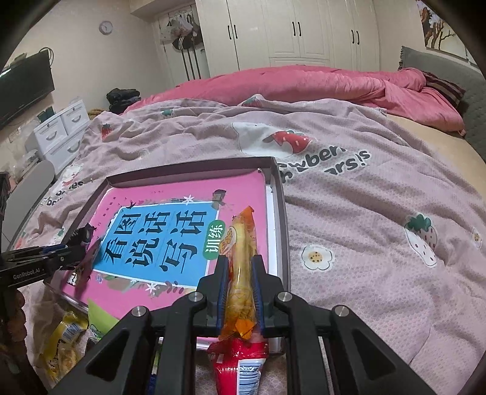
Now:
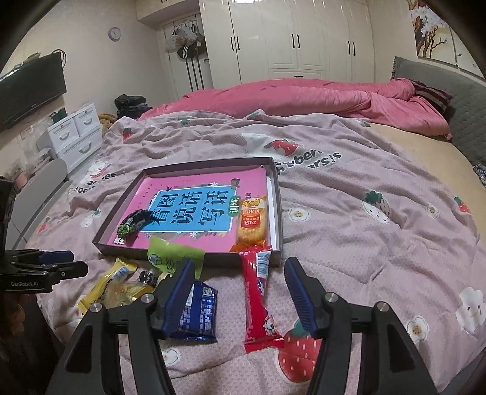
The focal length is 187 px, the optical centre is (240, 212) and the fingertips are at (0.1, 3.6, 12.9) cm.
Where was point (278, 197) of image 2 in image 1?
[283, 222]
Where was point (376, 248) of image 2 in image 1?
[424, 314]
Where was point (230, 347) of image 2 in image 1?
out of view
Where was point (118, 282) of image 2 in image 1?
[69, 343]
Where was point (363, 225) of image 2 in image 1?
[410, 276]
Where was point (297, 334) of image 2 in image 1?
out of view
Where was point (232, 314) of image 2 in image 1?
out of view
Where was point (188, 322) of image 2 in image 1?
out of view
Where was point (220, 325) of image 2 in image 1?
out of view
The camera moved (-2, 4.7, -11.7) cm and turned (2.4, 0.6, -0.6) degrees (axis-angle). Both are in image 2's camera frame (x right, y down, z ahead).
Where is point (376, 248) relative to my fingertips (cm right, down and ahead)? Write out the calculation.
Match in image 1: (424, 314)
Lens distortion: too large to triangulate
Estimated depth ≈ 19.6 cm
Right of the camera ≈ 18.0 cm
Down from the camera ≈ 4.7 cm
Offset = (right, down, depth) − fingertips = (18.0, 4.7, 19.6) − (0.1, 3.6, 12.9) = (17.9, 1.1, 6.7) cm
Between the fingers? no
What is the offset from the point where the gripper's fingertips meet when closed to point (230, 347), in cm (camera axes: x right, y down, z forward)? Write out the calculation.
Match in image 1: out of view, so can't triangulate
Estimated depth ≈ 15.3 cm
Right of the camera ≈ -1.0 cm
Down from the camera ≈ 13.7 cm
Offset = (right, down, depth) − fingertips = (-1.0, 13.7, 15.3) − (0.1, 3.6, 12.9) = (-1.1, 10.1, 2.4) cm
Between the fingers? no
